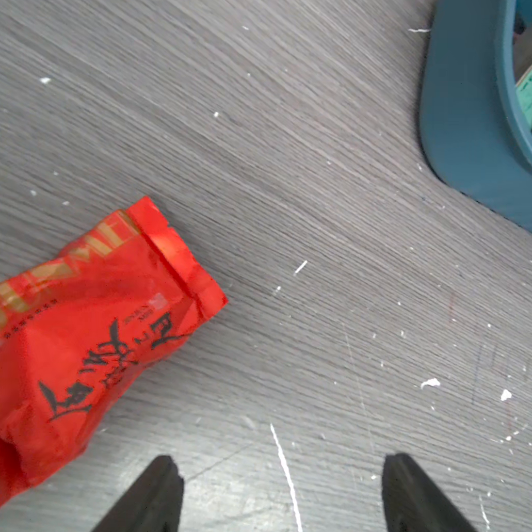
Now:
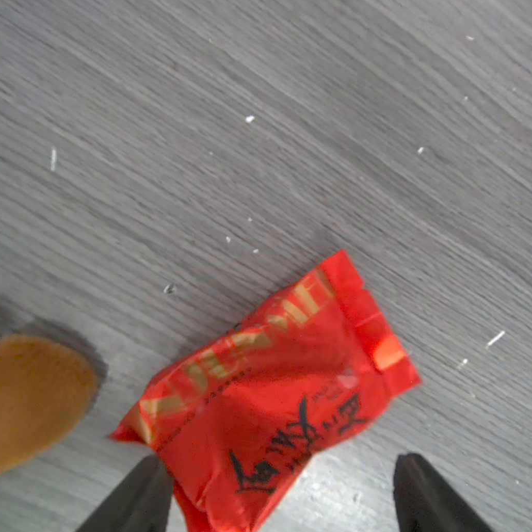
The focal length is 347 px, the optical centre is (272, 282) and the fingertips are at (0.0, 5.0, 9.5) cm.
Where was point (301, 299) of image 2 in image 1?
[103, 234]
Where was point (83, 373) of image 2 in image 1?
out of view
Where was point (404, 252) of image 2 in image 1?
[213, 199]
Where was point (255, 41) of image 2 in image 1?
[43, 10]
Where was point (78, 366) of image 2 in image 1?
out of view
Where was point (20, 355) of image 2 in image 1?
out of view
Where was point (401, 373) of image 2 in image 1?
[213, 297]
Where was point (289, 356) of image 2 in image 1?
[95, 285]
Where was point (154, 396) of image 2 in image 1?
out of view
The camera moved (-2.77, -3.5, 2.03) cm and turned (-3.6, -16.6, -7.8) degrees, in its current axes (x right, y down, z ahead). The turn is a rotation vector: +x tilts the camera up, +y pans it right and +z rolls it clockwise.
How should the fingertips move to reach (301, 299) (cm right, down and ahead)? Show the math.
Match in image 1: (103, 234)
Lens distortion: small
With the camera's turn undone = (103, 234) rotated by (3.6, 16.6, 7.8) degrees = (222, 202)
Parallax in y = 202 - 299 = -97 px
Pixels from centre = 202 - 282 = -80 px
Depth = (focal length * move down - pixels from centre * move ahead) / parallax = (347 * (-3.5) - (-80) * 2.03) / (-97) = (-1214.5 - (-162.4)) / (-97) = -1052.1 / (-97) = 10.8 cm
Right of the camera = (x - centre x) * depth / focal length = (301 - 272) * 10.8 / 347 = 0.9 cm
Down from the camera = (y - centre y) * depth / focal length = (299 - 282) * 10.8 / 347 = 0.5 cm
From the fingertips = (right, down, depth) - fingertips = (0.9, 0.5, 10.8) - (0.0, 5.0, 9.5) = (0.9, -4.5, 1.3) cm
Between the fingers? no
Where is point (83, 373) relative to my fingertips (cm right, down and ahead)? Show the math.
Match in image 1: out of view, so can't triangulate
Depth by eye: about 11.6 cm
Right of the camera = (x - centre x) * depth / focal length = (83 - 272) * 11.6 / 347 = -6.3 cm
Down from the camera = (y - centre y) * depth / focal length = (373 - 282) * 11.6 / 347 = 3.0 cm
From the fingertips = (right, down, depth) - fingertips = (-6.3, 3.0, 11.6) - (0.0, 5.0, 9.5) = (-6.3, -2.0, 2.1) cm
Between the fingers? no
